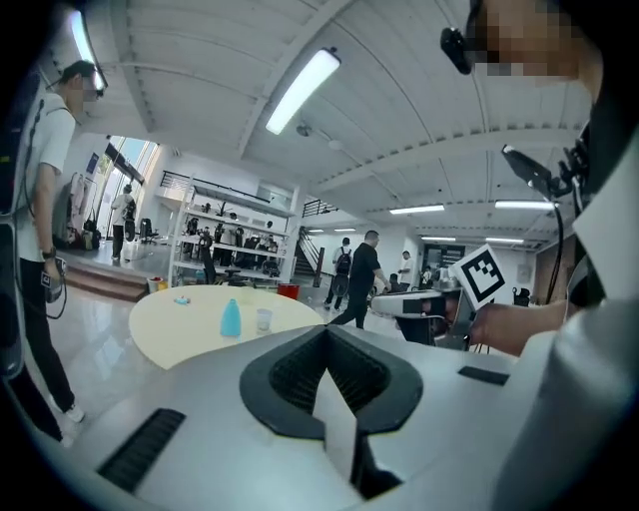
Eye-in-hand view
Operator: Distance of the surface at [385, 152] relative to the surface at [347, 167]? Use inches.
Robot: about 32.0 inches
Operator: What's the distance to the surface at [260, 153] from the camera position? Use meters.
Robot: about 2.479 meters
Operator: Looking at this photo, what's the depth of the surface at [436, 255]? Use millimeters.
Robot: about 4883 millimeters
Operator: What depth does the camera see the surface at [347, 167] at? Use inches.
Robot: about 102.5 inches
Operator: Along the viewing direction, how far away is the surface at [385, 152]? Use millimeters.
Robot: about 1960 millimeters
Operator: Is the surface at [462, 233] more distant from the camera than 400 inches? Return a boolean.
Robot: false
